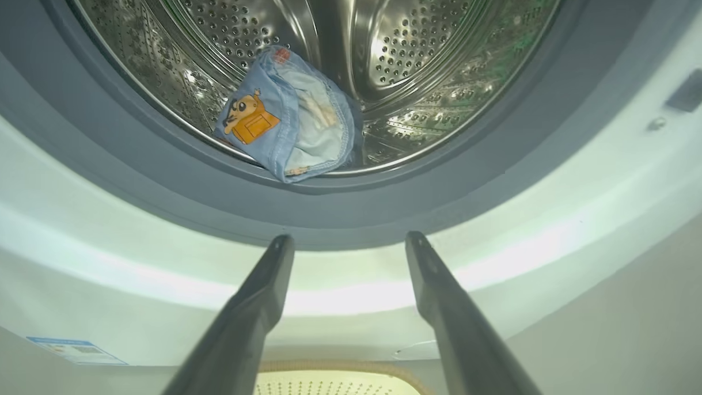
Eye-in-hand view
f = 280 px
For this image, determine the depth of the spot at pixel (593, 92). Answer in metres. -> 0.133
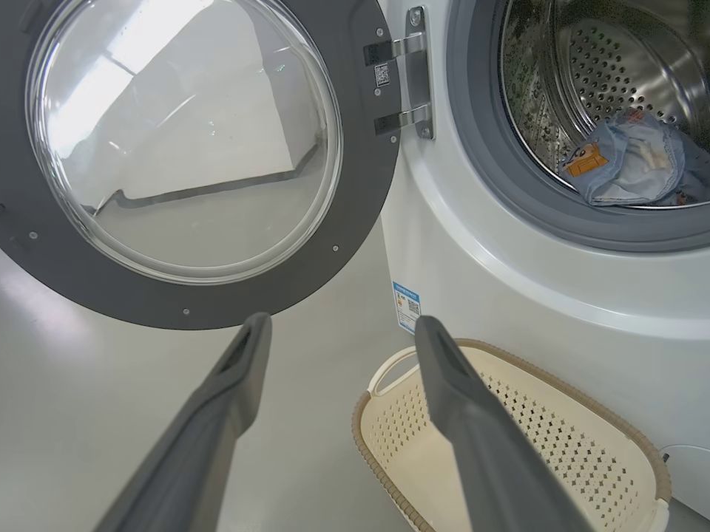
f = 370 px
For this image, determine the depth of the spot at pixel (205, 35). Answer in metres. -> 0.302
